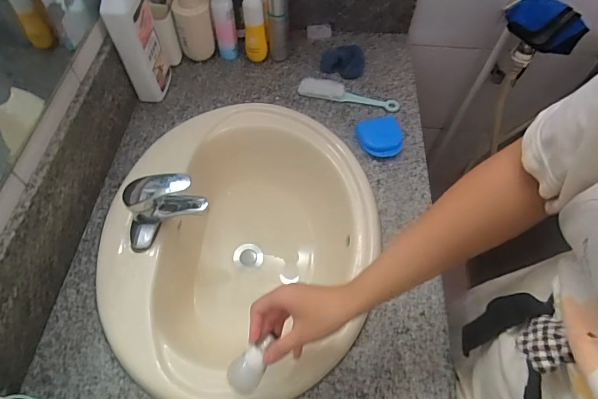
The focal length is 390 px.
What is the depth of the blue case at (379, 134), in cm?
72.7
